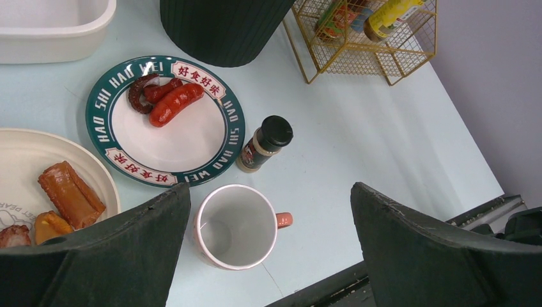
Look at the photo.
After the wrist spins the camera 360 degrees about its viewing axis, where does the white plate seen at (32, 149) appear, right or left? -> Left.
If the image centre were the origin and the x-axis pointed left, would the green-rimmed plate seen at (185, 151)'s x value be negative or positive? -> Positive.
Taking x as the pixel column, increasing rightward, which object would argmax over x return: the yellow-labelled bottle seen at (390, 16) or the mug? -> The yellow-labelled bottle.
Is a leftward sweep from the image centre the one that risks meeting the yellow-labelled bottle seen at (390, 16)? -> No.
